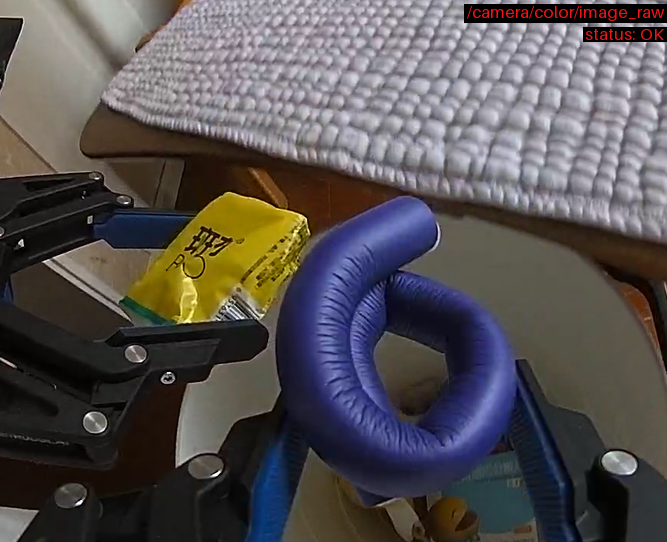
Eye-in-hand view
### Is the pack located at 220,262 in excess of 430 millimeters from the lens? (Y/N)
N

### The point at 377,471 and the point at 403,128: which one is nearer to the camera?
the point at 377,471

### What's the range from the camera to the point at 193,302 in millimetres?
approx. 171 millimeters

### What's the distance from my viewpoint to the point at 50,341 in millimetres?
approx. 125 millimeters

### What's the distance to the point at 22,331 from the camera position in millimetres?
approx. 121 millimeters

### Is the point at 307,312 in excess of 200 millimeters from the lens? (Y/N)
N

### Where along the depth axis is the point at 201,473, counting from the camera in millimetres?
approx. 78 millimeters

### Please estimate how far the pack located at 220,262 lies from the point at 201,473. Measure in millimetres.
approx. 113 millimeters

